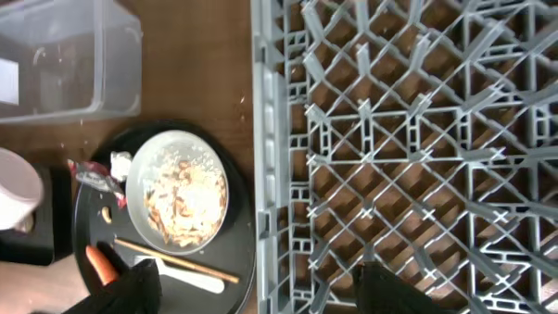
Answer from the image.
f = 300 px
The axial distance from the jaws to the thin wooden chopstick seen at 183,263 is 0.29 m.
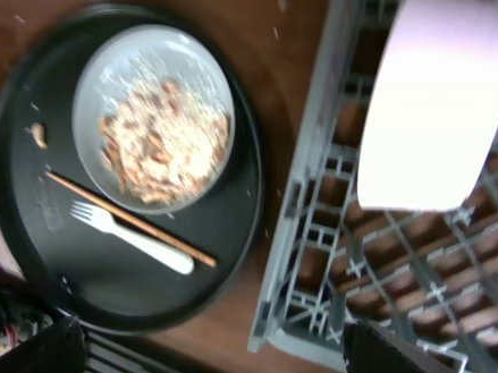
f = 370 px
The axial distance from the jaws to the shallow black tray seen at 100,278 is 0.30 m.
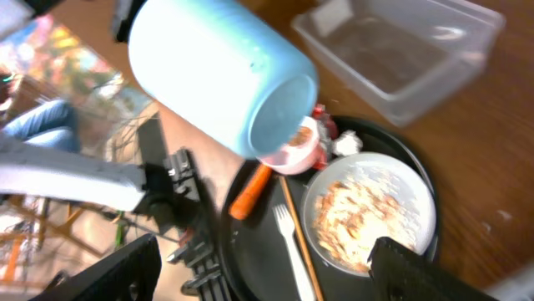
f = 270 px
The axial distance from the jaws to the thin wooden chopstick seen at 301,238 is 0.27 m.
